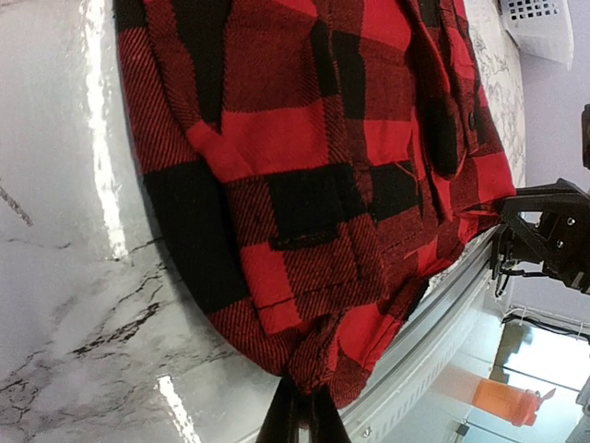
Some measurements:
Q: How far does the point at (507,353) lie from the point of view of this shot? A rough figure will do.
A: approx. 203 cm
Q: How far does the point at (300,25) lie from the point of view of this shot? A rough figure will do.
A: approx. 9 cm
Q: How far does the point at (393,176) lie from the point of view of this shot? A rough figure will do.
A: approx. 13 cm
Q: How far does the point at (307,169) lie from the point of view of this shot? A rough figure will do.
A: approx. 9 cm
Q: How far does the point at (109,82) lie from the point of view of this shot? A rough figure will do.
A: approx. 6 cm
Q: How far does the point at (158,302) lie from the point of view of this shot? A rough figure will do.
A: approx. 8 cm
